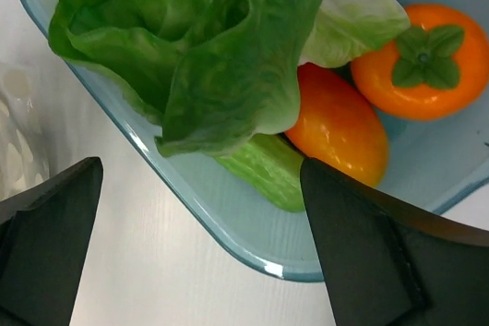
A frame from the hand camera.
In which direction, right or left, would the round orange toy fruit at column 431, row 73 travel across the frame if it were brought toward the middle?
left
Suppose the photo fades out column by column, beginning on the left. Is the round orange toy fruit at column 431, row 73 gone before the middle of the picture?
no
